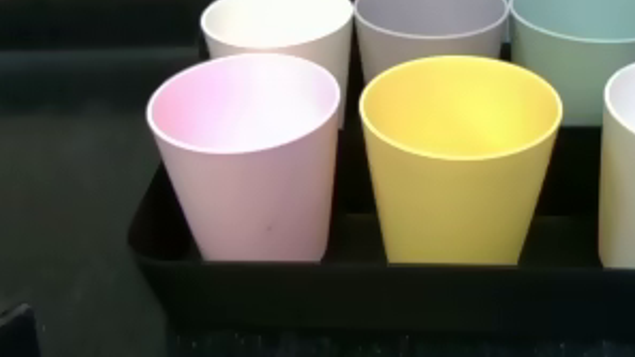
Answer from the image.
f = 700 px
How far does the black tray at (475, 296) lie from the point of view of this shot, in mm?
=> Approximately 260 mm.
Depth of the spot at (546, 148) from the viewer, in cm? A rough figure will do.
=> Approximately 24 cm.
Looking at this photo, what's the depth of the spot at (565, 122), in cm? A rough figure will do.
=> Approximately 31 cm.
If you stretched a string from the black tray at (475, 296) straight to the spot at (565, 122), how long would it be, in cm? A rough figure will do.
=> Approximately 10 cm.
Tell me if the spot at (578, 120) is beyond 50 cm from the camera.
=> No.
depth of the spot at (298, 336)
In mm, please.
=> Approximately 288 mm.
